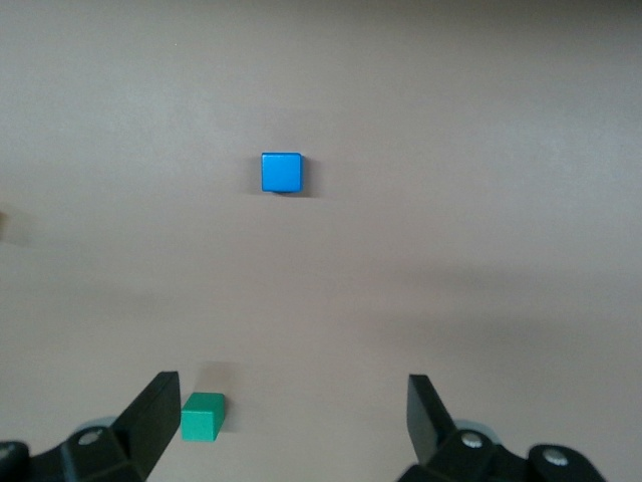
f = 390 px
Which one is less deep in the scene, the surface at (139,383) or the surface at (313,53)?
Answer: The surface at (313,53)
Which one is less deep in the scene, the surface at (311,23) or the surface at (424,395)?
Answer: The surface at (424,395)
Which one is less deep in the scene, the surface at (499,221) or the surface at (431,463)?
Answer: The surface at (431,463)
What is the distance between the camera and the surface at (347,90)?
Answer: 0.526 meters
